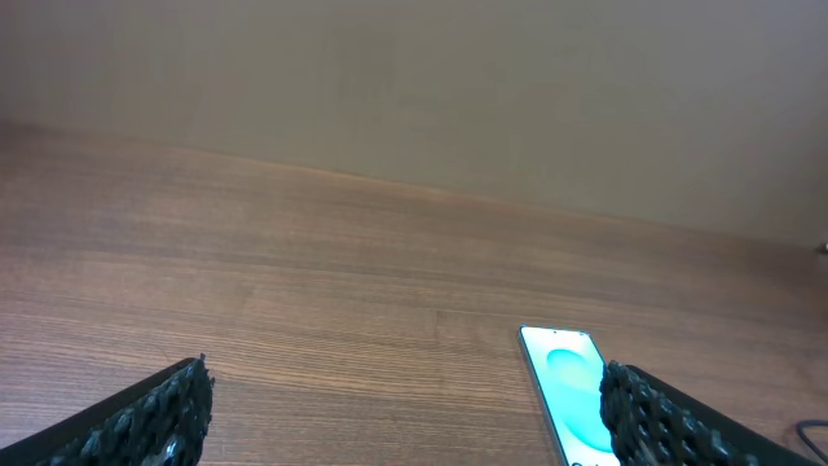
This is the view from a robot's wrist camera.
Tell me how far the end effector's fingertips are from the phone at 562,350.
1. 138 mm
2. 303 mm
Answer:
2
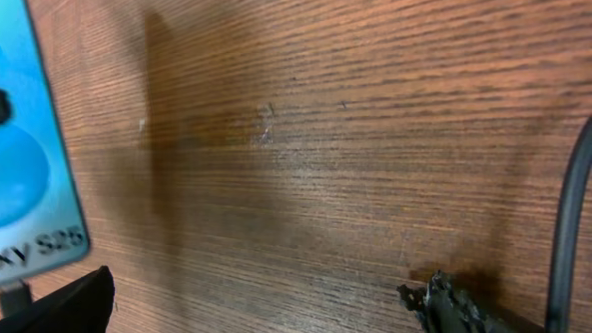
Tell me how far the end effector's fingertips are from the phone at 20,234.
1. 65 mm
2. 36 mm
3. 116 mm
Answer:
3
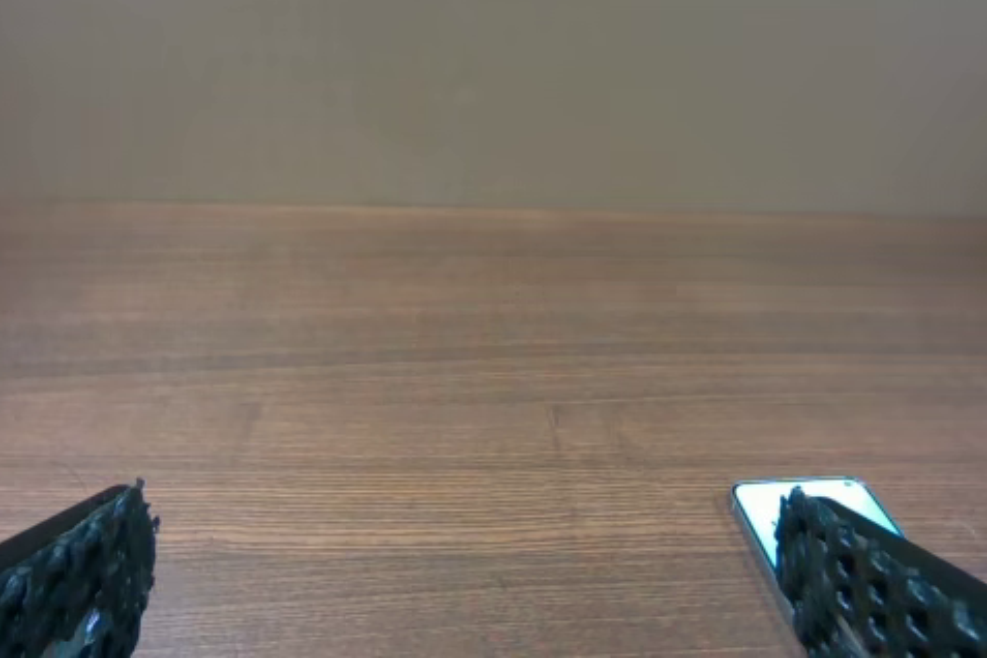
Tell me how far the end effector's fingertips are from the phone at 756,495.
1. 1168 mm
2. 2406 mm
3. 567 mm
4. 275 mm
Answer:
4
